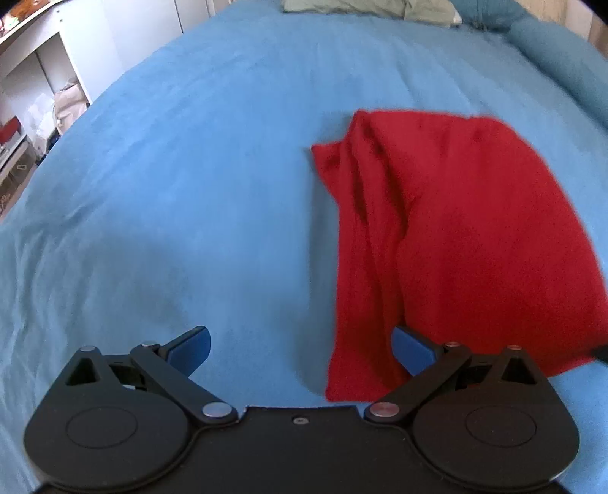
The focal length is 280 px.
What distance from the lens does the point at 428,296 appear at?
15.4 centimetres

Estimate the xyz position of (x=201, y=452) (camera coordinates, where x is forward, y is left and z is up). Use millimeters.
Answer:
(46, 21, -39)

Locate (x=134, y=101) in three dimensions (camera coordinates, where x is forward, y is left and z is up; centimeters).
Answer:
(33.4, 26.4, 25.5)

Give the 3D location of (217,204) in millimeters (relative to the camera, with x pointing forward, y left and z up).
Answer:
(212, 66, 46)

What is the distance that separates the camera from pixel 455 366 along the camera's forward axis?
7.7 centimetres

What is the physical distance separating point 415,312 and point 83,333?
23.1 centimetres

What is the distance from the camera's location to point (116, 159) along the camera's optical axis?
257 millimetres

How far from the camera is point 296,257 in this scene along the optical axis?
0.606ft

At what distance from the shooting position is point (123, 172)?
0.799 ft

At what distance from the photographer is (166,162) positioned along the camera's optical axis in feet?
0.80

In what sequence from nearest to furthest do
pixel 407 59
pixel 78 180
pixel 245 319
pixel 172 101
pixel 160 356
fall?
pixel 160 356 → pixel 245 319 → pixel 78 180 → pixel 172 101 → pixel 407 59

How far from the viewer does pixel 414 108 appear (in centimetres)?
28.2

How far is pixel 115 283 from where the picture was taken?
7.07 inches

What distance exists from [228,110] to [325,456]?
33.8cm

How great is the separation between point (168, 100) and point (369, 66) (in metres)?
0.31

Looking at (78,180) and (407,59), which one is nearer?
(78,180)

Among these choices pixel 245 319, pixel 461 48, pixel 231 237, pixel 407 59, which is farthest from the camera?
pixel 461 48

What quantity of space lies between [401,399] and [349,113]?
29.2cm

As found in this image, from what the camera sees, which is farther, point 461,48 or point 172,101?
point 461,48

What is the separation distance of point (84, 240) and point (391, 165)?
0.28 m

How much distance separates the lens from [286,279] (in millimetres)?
177

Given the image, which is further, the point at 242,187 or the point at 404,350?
the point at 242,187

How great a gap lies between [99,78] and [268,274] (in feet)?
2.50
